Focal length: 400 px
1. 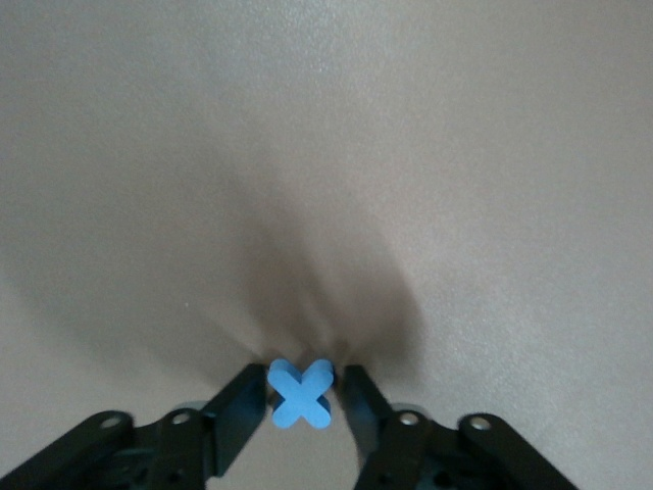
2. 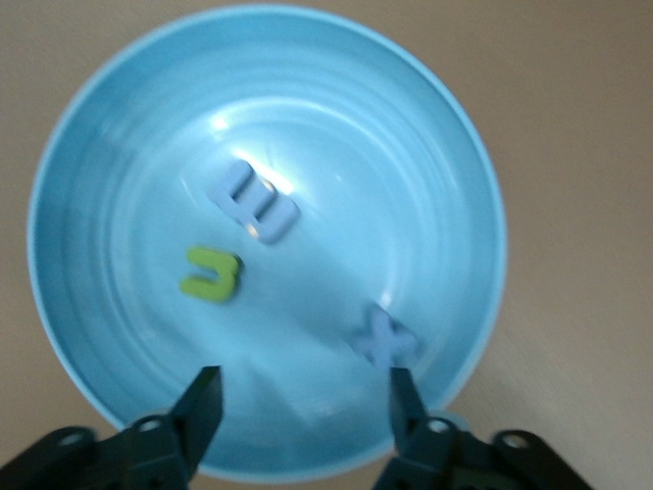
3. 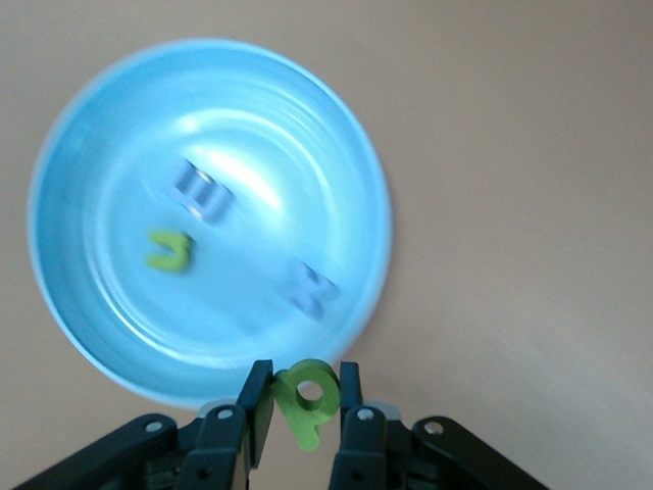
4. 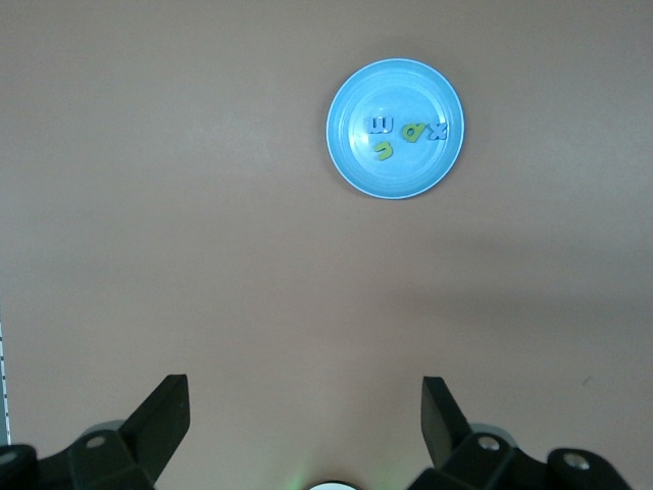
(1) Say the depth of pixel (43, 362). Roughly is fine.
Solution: Approx. 29 in.
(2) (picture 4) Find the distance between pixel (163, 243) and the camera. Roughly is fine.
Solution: Approx. 26 in.
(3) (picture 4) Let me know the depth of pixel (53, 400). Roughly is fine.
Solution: Approx. 29 in.
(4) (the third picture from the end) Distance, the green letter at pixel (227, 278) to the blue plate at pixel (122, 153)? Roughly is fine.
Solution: Approx. 3 in.
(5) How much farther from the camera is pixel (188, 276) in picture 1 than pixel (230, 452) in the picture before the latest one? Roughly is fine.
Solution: 2 in.
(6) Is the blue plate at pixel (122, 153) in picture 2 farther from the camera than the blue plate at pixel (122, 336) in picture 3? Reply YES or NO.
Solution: NO.
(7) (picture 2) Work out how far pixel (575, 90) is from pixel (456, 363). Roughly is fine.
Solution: Approx. 6 in.
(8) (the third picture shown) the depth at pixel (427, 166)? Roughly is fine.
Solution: Approx. 9 in.
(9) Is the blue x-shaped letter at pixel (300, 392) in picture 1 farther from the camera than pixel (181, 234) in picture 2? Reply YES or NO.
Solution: NO.
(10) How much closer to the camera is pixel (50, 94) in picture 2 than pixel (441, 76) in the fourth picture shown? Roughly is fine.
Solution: 15 in.
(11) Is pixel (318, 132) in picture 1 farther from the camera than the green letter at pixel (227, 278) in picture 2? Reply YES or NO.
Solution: NO.
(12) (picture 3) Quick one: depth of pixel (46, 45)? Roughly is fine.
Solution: Approx. 10 in.
